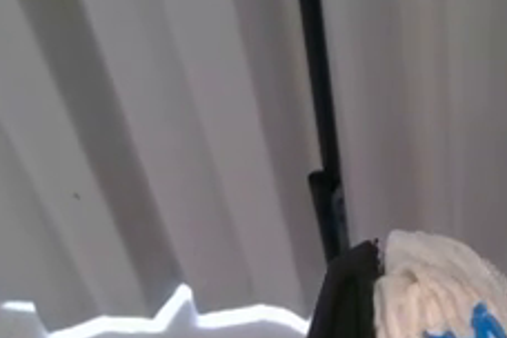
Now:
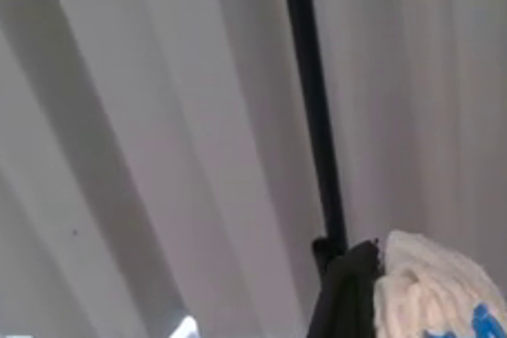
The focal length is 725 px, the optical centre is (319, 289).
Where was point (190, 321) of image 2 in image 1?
[185, 288]
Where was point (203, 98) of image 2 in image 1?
[205, 60]
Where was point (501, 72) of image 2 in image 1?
[488, 38]
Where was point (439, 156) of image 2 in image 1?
[428, 121]
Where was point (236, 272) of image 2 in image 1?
[233, 234]
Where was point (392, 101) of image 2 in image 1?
[385, 65]
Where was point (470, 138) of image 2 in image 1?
[458, 103]
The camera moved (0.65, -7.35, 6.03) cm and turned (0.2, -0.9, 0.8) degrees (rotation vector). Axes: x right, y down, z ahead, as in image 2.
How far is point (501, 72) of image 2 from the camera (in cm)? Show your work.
Same point in image 1: (488, 38)
Lens distortion: small
Without the rotation = (488, 38) rotated by (-0.2, 0.9, -0.8) degrees = (496, 37)
Parallax in y = 37 - 72 = -35 px
Pixels from centre = 37 - 289 = -252 px
Depth = (focal length * move down - pixels from centre * move ahead) / parallax = (725 * (-7.35) - (-252) * 6.03) / (-35) = (-5328.75 - (-1519.56)) / (-35) = -3809.19 / (-35) = 108.8 cm
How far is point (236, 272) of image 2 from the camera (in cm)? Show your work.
Same point in image 1: (233, 234)
Lens distortion: small
Without the rotation = (233, 234) rotated by (-0.2, 0.9, -0.8) degrees = (244, 238)
Parallax in y = 238 - 272 = -34 px
Pixels from centre = 238 - 289 = -51 px
Depth = (focal length * move down - pixels from centre * move ahead) / parallax = (725 * (-7.35) - (-51) * 6.03) / (-34) = (-5328.75 - (-307.53)) / (-34) = -5021.22 / (-34) = 147.7 cm
